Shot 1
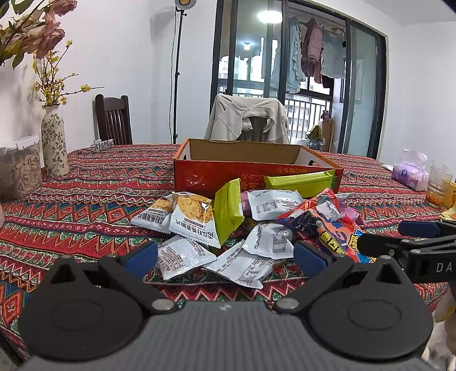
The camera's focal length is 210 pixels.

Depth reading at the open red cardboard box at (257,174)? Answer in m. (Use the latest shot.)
0.368
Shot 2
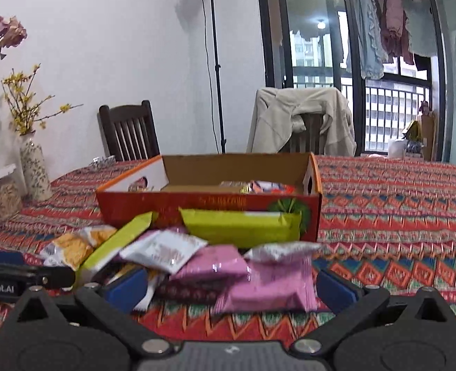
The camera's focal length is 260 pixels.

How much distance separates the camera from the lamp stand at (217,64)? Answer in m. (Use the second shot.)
1.739
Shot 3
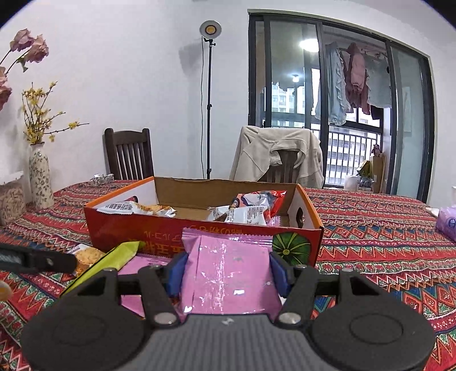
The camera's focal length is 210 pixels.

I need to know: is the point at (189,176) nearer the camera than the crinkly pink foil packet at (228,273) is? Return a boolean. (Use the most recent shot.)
false
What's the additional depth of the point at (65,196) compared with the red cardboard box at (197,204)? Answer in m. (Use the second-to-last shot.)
0.260
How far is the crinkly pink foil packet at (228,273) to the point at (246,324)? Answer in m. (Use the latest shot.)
0.068
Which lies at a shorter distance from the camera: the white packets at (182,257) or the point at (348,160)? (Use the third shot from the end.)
white packets at (182,257)
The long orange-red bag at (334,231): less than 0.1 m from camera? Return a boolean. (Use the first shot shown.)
false
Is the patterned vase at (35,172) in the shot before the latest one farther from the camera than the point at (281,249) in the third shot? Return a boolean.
true
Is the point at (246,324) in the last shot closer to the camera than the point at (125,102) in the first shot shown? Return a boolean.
true
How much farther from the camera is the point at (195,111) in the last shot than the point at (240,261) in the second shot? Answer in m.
1.621
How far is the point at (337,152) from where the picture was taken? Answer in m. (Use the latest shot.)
3.402
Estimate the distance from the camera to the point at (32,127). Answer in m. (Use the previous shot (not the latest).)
0.537
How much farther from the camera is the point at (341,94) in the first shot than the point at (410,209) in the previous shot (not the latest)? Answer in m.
2.969
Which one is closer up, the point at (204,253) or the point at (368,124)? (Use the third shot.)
point at (204,253)
